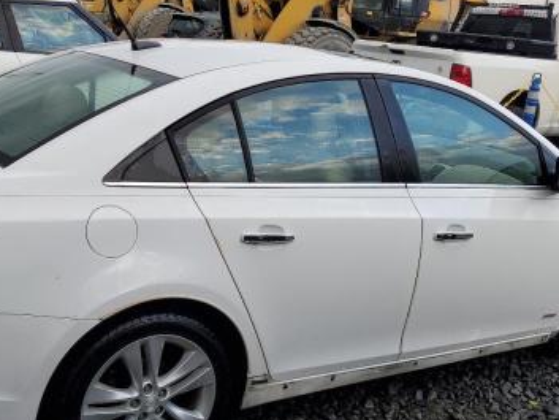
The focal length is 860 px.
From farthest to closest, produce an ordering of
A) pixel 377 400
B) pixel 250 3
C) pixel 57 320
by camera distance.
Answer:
1. pixel 250 3
2. pixel 377 400
3. pixel 57 320

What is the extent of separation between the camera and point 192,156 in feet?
10.00

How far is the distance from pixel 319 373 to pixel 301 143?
90 cm

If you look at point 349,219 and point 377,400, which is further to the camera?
point 377,400

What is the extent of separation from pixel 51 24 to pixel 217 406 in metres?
4.98

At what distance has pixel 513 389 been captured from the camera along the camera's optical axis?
420 cm

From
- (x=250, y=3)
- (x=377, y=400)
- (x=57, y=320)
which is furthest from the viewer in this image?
(x=250, y=3)

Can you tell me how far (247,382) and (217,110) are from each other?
1.01 m

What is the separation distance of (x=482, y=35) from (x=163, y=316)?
29.9ft

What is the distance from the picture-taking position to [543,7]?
1118 centimetres

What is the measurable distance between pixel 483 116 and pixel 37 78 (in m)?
1.97

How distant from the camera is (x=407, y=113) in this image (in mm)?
3659

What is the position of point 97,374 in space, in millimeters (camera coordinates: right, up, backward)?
(-594, -536, -2761)

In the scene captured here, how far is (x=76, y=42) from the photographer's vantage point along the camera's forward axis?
23.8 ft

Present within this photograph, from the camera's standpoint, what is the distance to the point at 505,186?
386cm

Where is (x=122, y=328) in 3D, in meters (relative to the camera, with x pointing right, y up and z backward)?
(-0.51, -0.39, -2.76)

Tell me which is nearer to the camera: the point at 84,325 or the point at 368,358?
the point at 84,325

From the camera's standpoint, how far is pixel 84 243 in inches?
106

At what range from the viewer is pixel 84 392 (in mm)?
2748

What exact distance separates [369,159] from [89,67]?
1.21 meters

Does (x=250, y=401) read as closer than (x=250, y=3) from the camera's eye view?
Yes

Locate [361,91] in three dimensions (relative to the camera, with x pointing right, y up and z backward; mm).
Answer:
(332, 480, -3555)

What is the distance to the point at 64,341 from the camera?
8.73 feet
